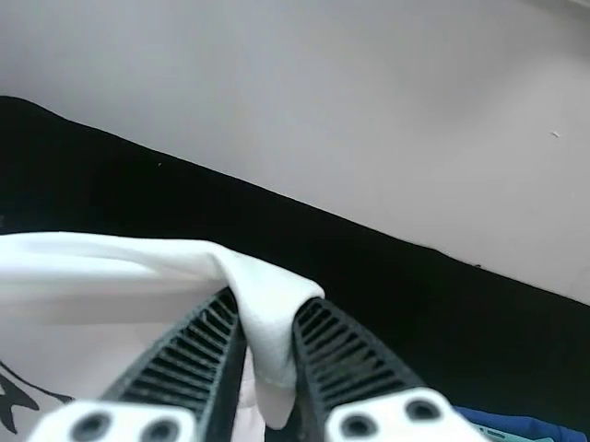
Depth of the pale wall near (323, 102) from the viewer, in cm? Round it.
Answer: Around 31 centimeters
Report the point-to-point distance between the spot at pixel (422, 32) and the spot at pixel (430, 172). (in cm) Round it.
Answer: Around 11 centimeters
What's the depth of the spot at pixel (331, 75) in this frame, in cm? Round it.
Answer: Around 29 centimeters
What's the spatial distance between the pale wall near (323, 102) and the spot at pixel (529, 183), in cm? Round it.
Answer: Around 17 centimeters
